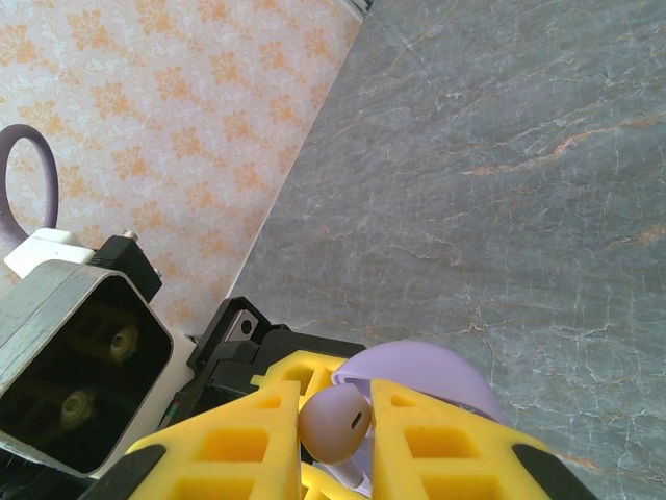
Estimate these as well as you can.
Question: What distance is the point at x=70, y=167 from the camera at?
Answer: 60.6 cm

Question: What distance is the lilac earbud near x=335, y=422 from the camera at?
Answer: 8.2 cm

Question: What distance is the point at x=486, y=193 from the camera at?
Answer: 40.9 cm

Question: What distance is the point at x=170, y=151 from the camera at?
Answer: 67.8 cm

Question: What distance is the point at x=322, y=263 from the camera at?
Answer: 55.9 cm

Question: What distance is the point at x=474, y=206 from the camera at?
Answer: 41.4 cm

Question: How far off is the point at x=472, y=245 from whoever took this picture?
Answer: 39.9 cm

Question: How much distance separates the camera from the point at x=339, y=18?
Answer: 78.2 cm

